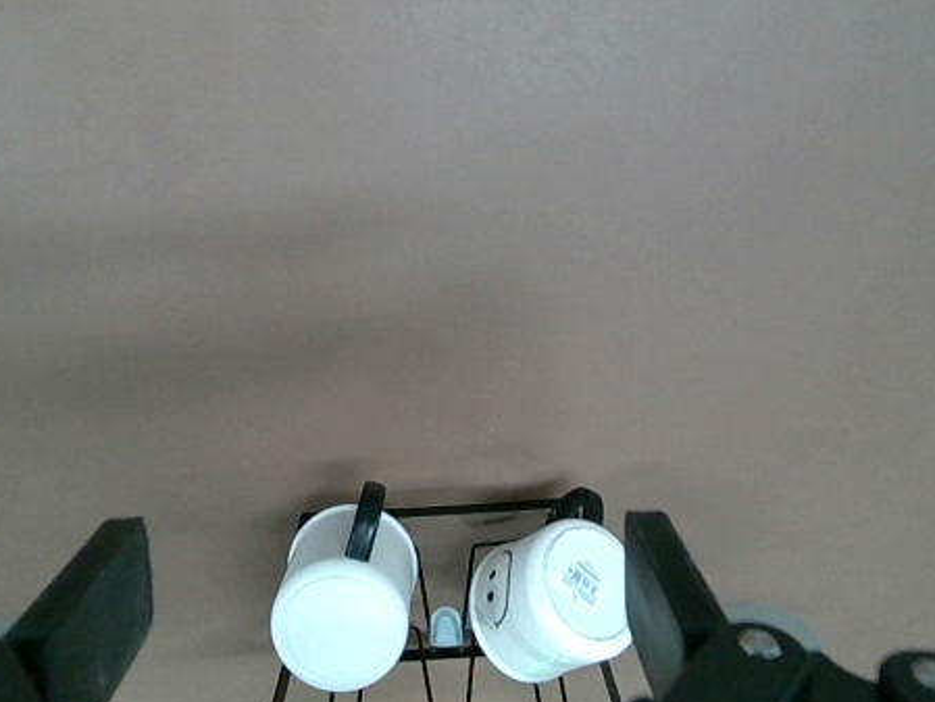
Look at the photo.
is the cup seen at (x=342, y=600) left of the jaws
Answer:
Yes.
Still short of the cup seen at (x=342, y=600) after the jaws advance 10 centimetres straight ahead?
Answer:
Yes.
